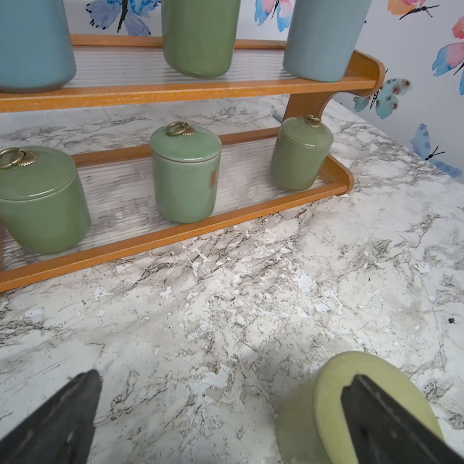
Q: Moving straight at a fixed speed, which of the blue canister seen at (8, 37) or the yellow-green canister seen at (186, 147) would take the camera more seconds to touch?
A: the yellow-green canister
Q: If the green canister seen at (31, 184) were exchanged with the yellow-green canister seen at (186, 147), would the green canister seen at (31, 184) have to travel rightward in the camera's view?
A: yes
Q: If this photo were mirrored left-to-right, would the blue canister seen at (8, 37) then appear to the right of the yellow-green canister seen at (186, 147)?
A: yes
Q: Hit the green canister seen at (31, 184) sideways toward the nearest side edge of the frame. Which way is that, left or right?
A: left
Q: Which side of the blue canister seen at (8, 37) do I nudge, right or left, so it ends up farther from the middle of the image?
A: right
